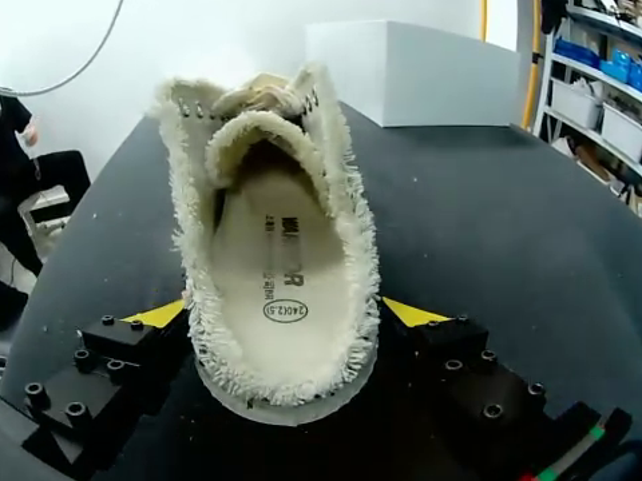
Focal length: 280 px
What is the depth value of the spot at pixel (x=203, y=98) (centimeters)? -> Depth: 12.9 cm.
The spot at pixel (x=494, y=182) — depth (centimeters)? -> Looks like 24.5 cm.
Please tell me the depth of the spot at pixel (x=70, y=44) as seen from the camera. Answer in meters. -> 0.729 m.
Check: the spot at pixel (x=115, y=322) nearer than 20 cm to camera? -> Yep
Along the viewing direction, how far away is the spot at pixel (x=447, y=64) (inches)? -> Depth: 12.0 in.
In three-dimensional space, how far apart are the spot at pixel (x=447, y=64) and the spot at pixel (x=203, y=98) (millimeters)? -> I get 338 mm.
